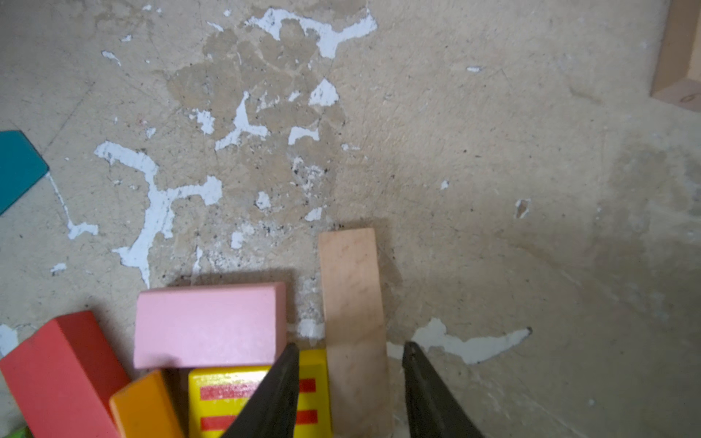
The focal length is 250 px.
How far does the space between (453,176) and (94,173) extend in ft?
0.600

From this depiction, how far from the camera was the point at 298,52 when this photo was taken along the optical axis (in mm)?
131

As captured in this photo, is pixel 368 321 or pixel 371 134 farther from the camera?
pixel 371 134

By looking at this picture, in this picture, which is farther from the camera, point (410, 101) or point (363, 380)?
point (410, 101)

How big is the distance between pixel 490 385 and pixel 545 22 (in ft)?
0.562

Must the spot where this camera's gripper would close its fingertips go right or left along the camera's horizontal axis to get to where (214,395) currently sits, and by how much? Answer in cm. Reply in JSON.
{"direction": "left", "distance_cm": 5.5}

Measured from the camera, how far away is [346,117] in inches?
4.98

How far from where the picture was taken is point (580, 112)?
12.3 cm

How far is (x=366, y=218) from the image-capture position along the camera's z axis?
0.120 meters

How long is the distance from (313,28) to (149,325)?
0.155 meters

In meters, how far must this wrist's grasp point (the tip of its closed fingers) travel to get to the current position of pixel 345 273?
0.031

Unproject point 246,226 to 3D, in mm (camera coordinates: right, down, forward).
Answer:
(-51, 4, 122)

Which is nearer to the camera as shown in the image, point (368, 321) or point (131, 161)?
point (368, 321)

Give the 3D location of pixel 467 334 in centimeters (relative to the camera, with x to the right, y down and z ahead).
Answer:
(5.4, 5.0, 11.3)

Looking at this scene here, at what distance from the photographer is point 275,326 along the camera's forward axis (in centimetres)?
10.3

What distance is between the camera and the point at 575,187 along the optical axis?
0.119 meters

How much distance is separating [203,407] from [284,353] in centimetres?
4.8

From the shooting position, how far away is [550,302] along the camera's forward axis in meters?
0.114

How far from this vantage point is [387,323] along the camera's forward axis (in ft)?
0.377

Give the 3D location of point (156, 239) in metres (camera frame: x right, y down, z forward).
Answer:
(-0.096, 0.010, 0.123)

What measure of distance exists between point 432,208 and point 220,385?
11.7cm

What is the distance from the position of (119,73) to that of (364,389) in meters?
0.194

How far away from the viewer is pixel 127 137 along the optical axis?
0.129 m

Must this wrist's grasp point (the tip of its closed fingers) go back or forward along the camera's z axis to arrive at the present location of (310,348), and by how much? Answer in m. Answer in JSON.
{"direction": "forward", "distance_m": 0.021}

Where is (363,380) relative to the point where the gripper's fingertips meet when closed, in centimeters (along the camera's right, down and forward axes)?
(0.6, 1.2, 0.7)
